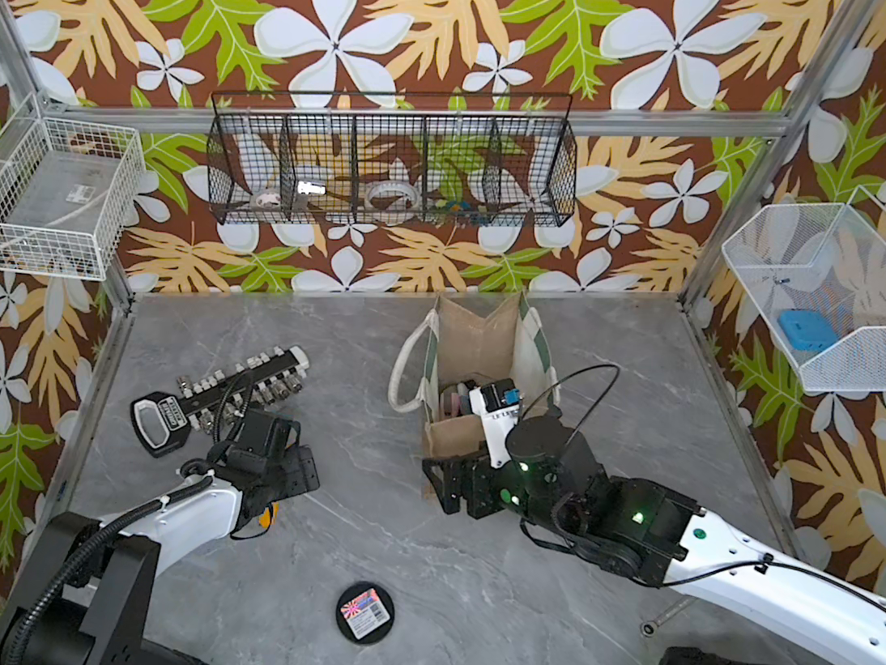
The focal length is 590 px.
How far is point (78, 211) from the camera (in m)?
0.838
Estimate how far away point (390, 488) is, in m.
0.955
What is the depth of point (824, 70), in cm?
87.1
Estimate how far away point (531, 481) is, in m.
0.553
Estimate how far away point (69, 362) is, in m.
1.068
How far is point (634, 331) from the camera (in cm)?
117.8
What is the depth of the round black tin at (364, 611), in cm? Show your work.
Real span ≈ 8.2 cm
Edges: (335, 611), (394, 611)
Span in pixels = 394 - 335 = 59 px
Distance = focal length · real span / span in pixels = 590 · 8.2 / 59 = 82.0 cm
